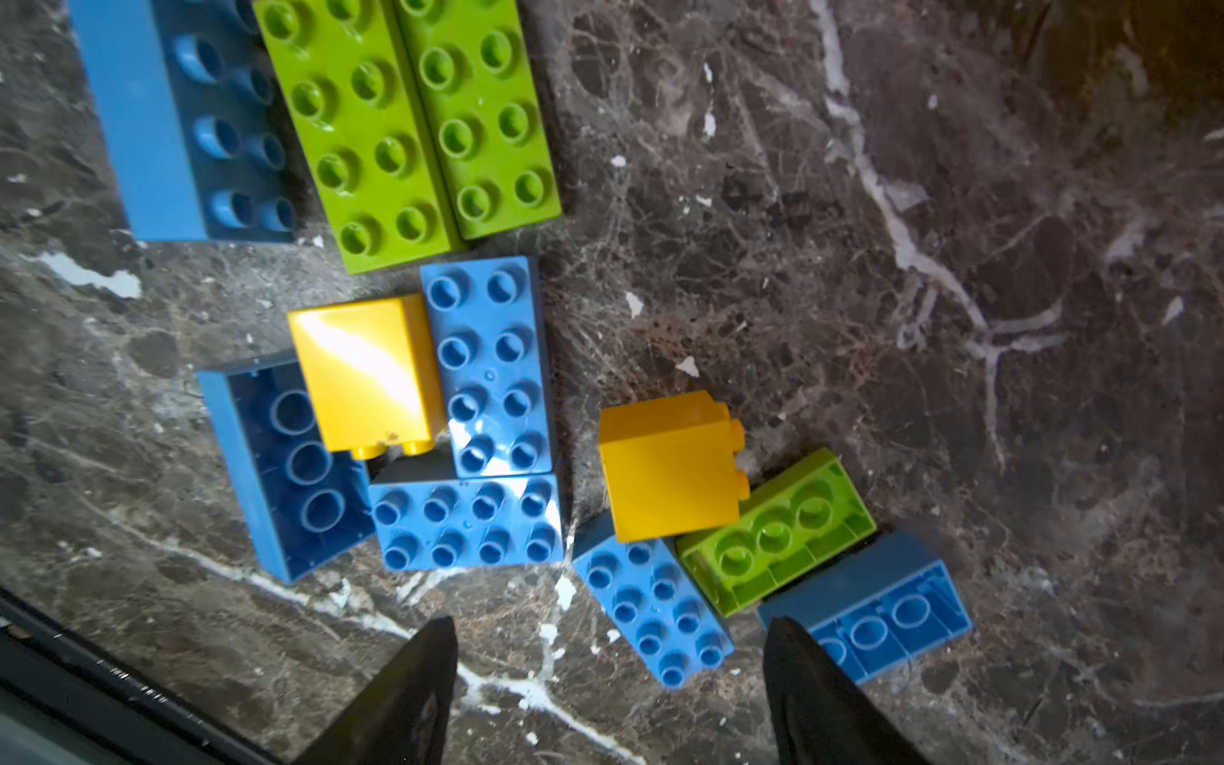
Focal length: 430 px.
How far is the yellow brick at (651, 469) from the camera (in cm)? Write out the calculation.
Real span ≈ 3.9 cm
Endpoints: (605, 478), (736, 454)
Span in pixels = sqrt((736 - 605)^2 + (478 - 454)^2) = 133 px
Distance from the camera = focal length * real span / span in pixels = 430 * 3.9 / 133 = 12.6 cm
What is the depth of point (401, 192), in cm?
11.8
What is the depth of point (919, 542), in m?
0.170
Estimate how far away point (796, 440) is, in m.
0.160
